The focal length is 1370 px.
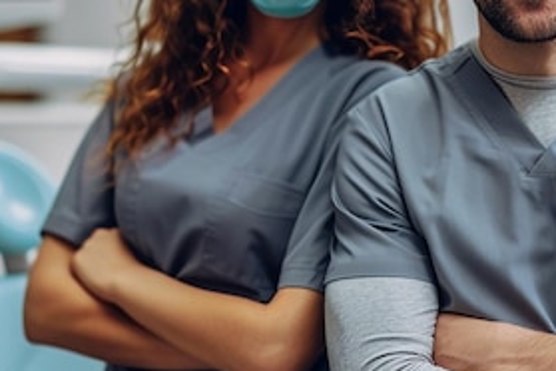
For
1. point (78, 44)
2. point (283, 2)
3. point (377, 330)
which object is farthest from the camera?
point (78, 44)

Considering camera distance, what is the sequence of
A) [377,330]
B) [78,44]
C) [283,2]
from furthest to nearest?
[78,44] → [283,2] → [377,330]

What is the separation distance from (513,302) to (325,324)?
174 mm

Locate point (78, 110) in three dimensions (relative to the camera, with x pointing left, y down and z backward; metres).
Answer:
(0.38, -0.14, -2.63)

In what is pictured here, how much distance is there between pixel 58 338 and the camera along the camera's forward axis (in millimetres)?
1470

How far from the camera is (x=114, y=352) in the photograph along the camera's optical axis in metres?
1.43

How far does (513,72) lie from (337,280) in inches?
10.6

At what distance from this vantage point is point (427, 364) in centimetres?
119

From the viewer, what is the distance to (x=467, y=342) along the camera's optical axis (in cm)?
121

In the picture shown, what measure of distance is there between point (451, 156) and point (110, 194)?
1.40ft

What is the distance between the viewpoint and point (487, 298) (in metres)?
1.24

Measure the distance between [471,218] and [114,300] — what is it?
39 centimetres

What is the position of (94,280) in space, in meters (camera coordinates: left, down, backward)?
(0.19, 0.10, -1.43)

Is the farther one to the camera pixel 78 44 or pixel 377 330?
pixel 78 44

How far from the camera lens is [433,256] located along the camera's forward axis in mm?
1249

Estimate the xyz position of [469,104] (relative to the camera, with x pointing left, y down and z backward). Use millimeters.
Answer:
(-184, -77, -1310)

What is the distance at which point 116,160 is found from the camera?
151cm

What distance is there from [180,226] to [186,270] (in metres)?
0.05

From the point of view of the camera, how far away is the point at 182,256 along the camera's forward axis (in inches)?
56.2

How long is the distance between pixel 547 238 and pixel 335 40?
1.23ft

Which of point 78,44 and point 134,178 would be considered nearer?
point 134,178

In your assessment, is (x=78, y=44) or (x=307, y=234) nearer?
(x=307, y=234)

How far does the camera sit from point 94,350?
1.45 metres
